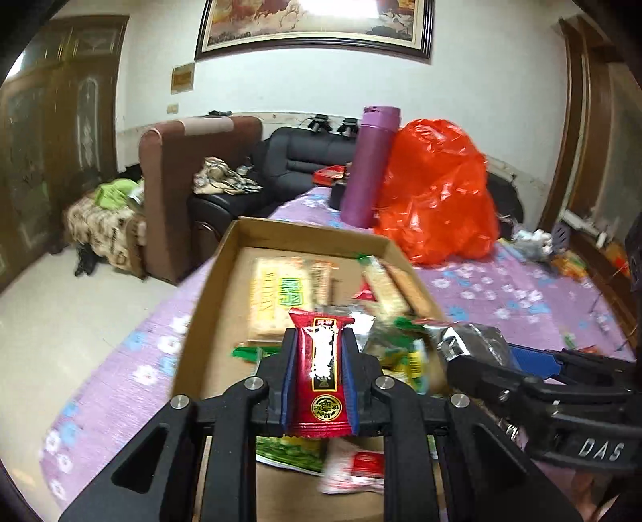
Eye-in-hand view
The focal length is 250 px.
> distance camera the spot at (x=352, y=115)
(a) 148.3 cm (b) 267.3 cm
a
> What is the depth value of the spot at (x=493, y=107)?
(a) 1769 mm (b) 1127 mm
b
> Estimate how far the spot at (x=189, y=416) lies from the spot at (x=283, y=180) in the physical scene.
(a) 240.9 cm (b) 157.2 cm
b
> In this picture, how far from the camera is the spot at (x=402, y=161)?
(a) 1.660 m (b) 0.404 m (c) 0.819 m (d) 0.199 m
b
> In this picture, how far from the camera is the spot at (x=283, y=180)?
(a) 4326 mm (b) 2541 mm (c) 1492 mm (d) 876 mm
c
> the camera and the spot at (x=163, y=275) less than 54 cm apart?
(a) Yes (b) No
b
